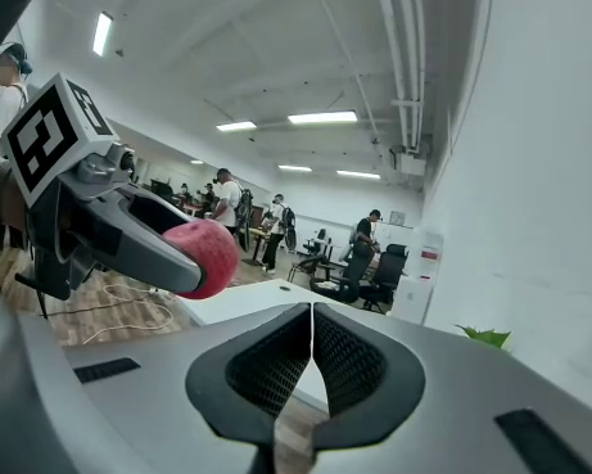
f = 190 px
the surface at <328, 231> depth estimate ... 517 cm
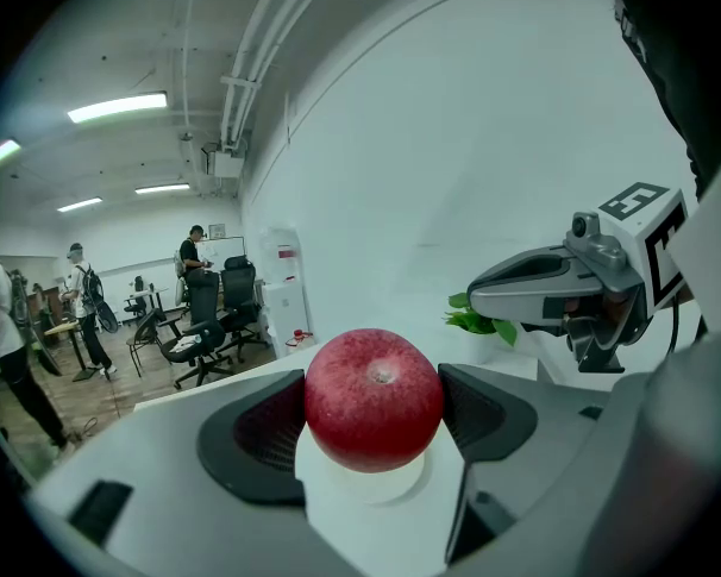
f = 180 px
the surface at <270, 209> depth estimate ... 177 cm
